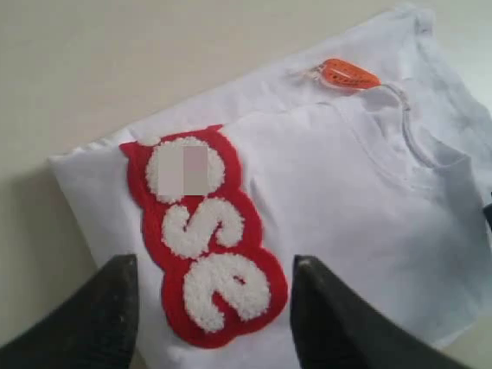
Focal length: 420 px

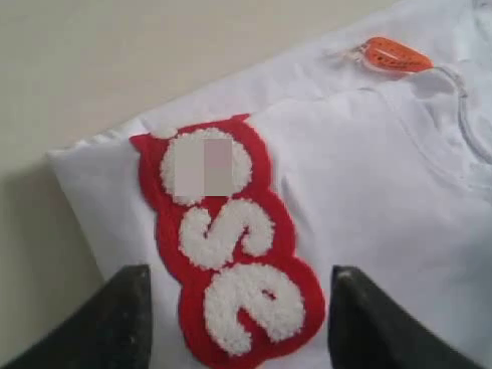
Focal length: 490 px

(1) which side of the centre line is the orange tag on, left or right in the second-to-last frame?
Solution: Right.
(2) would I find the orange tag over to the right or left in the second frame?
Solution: Right.
